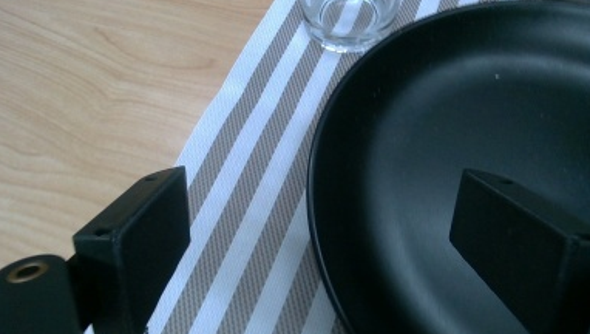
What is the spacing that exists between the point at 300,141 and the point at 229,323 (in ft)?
0.315

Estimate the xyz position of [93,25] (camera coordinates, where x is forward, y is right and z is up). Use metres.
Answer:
(0.235, -0.144, 0.101)

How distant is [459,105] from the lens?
0.583 feet

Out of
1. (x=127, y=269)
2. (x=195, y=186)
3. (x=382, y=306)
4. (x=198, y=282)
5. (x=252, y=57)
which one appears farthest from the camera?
(x=252, y=57)

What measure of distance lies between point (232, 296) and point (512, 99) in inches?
6.74

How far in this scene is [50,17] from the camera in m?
0.243

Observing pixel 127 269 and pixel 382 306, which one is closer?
pixel 127 269

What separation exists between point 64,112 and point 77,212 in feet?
0.233

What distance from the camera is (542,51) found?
7.15 inches

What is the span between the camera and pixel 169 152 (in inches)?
7.30

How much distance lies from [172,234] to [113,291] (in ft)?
0.072

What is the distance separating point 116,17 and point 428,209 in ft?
0.794

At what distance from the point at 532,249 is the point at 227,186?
13.4 cm

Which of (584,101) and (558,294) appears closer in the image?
(558,294)

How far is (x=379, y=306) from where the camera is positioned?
130 millimetres

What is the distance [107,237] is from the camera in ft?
0.203

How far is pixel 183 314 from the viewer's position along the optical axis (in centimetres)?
14.8

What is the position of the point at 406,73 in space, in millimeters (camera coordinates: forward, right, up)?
(178, 59, 49)

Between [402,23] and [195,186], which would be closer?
[195,186]

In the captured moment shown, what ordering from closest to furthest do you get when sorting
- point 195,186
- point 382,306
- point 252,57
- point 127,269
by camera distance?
point 127,269
point 382,306
point 195,186
point 252,57

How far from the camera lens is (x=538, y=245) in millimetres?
69

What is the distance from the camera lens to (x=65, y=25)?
9.38 inches

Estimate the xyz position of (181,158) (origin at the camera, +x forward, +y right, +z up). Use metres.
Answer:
(0.183, -0.062, 0.005)
